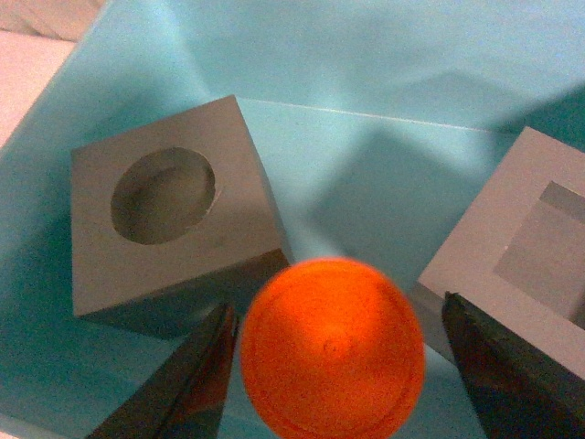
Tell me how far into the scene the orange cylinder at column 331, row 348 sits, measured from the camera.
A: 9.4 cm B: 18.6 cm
A: 9.4 cm
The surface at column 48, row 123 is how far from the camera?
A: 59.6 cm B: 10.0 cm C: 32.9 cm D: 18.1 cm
D: 18.1 cm
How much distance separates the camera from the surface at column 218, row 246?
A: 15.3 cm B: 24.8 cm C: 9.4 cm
A: 15.3 cm
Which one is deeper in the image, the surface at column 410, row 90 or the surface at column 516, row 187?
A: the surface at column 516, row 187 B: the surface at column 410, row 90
B: the surface at column 410, row 90
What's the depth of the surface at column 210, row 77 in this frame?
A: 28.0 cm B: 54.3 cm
A: 28.0 cm
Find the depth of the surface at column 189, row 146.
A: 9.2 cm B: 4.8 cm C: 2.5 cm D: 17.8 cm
D: 17.8 cm
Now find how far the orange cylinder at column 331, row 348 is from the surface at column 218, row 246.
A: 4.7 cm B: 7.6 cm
B: 7.6 cm
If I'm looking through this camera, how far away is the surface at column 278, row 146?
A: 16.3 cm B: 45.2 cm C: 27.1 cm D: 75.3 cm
C: 27.1 cm
